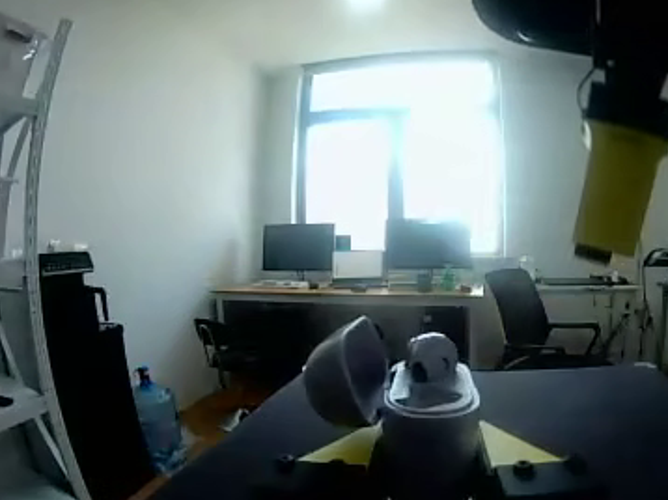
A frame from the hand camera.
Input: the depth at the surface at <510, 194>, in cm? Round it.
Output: 243 centimetres
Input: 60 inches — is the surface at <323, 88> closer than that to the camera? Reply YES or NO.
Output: NO
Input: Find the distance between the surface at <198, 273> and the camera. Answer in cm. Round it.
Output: 243 centimetres
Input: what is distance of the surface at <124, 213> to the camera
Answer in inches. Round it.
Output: 73 inches
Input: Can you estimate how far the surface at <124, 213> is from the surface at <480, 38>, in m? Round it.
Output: 2.45 metres
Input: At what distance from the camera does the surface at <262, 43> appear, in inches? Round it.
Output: 100 inches
